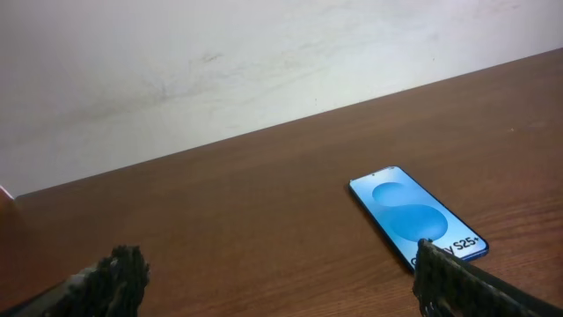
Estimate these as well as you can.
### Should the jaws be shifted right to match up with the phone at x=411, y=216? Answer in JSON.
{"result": true}

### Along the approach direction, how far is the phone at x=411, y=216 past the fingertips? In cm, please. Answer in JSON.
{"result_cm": 18.1}

